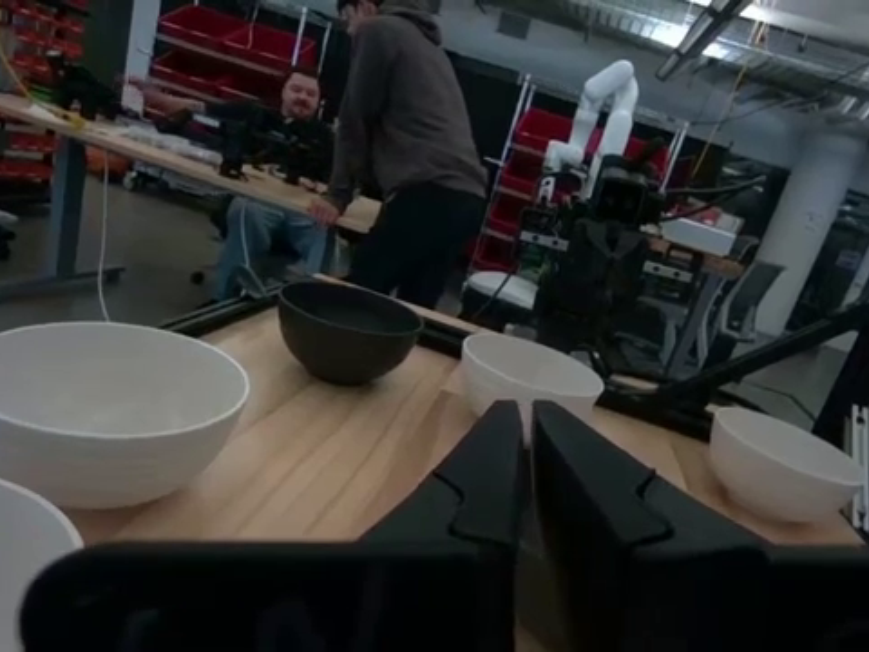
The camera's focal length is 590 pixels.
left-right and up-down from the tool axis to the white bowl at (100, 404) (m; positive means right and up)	-0.27, -0.12
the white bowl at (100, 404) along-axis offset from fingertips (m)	0.25
